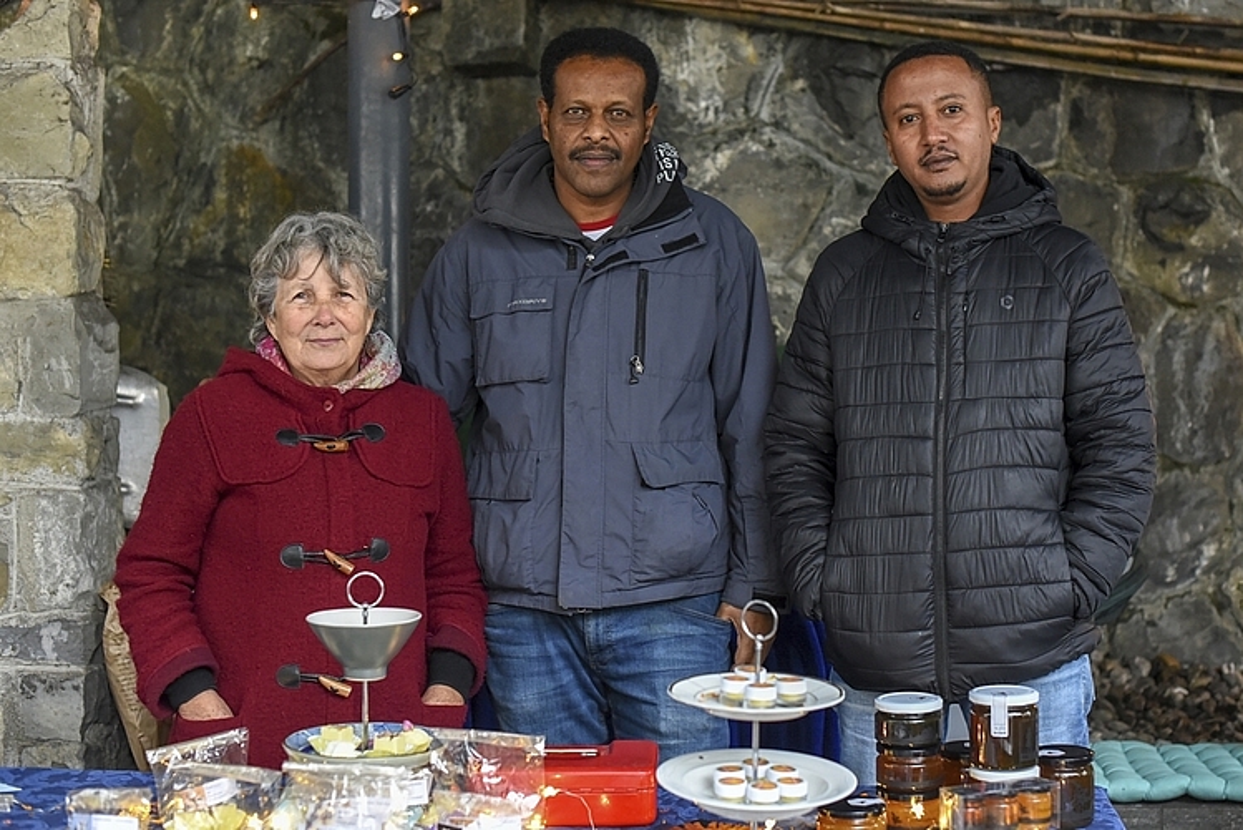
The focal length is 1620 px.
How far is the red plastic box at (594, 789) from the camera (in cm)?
217.8
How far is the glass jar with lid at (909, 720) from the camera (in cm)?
211.9
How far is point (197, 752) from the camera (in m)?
2.16
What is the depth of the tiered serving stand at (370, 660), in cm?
203.5
